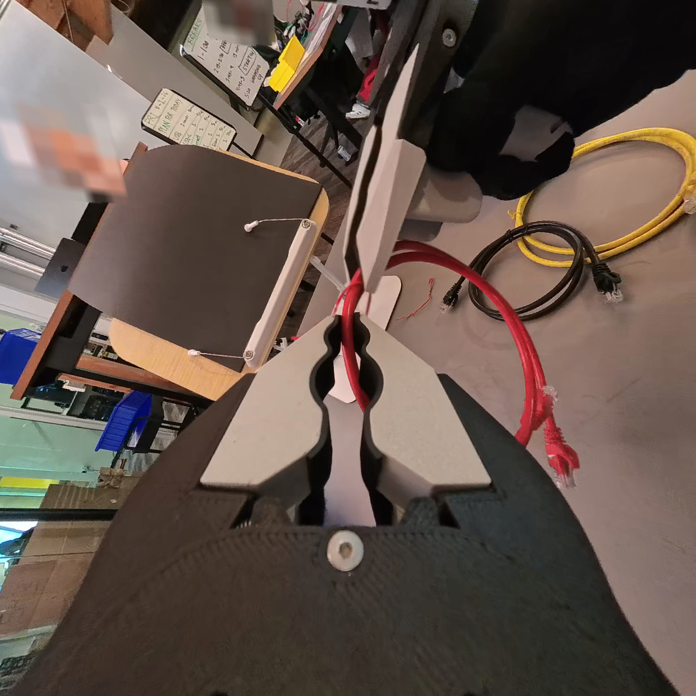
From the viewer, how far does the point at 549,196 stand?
13.38 inches

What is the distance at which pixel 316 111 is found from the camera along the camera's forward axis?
2534 mm

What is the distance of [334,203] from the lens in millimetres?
2565

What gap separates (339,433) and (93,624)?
430 mm

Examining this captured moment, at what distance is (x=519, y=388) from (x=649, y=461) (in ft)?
0.334

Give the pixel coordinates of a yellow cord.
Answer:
(602, 211)

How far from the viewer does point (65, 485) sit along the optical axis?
3039mm

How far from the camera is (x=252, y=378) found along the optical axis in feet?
0.305

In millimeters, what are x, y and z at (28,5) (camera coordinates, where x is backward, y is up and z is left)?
(-3841, 4499, 4208)

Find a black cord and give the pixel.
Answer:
(527, 278)

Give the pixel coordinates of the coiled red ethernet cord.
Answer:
[523, 339]

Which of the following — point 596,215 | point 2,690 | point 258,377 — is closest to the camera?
point 258,377

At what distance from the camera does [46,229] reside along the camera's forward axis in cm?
324.4

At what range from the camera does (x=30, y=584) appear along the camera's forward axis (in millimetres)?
2174

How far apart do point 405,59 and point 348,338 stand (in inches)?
5.26

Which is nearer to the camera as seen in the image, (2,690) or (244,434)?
(244,434)

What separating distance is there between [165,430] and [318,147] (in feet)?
13.379

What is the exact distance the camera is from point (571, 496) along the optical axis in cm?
23.5

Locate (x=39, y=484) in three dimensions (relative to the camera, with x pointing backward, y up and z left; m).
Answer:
(-3.981, -1.865, 4.203)

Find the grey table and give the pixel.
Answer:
[564, 489]

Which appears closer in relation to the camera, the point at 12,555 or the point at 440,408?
the point at 440,408
